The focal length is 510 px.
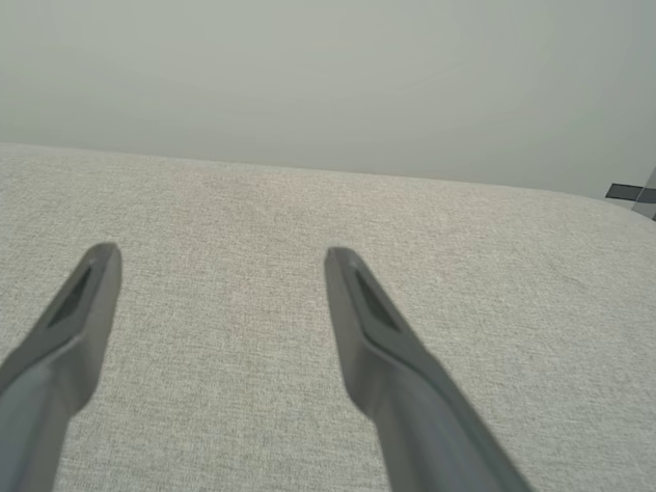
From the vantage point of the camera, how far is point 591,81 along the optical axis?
23.86 inches

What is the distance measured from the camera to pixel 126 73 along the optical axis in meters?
0.588

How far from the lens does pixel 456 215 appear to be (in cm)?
43.6

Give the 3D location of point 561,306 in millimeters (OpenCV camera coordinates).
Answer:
(141, 37, 360)

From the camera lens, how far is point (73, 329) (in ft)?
0.256

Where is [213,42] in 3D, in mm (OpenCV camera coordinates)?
(-131, -239, 568)

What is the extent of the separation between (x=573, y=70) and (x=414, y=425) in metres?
0.616

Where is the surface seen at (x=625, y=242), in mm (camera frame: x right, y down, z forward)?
(225, -4, 452)

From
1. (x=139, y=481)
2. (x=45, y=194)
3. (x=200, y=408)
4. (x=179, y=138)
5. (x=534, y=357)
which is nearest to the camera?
(x=139, y=481)

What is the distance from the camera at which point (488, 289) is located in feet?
1.173

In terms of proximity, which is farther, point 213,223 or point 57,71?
point 57,71

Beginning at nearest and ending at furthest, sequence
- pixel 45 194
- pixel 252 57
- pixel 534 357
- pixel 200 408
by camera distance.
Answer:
pixel 200 408 < pixel 534 357 < pixel 45 194 < pixel 252 57

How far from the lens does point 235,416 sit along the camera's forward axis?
23.9 centimetres

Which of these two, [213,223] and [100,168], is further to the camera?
[100,168]

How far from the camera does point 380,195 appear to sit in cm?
44.3

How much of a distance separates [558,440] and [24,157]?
1.423 ft

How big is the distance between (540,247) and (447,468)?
14.62 inches

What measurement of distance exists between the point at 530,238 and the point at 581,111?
279 millimetres

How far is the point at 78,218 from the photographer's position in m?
0.332

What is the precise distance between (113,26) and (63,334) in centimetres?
59.0

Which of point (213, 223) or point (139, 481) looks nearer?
point (139, 481)

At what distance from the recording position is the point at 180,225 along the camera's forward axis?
0.349m

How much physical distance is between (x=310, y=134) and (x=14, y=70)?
40.2 centimetres
